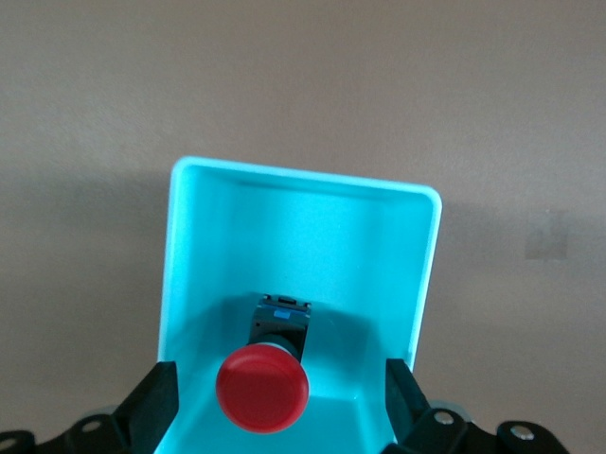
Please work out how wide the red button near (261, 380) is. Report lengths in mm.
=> 37 millimetres
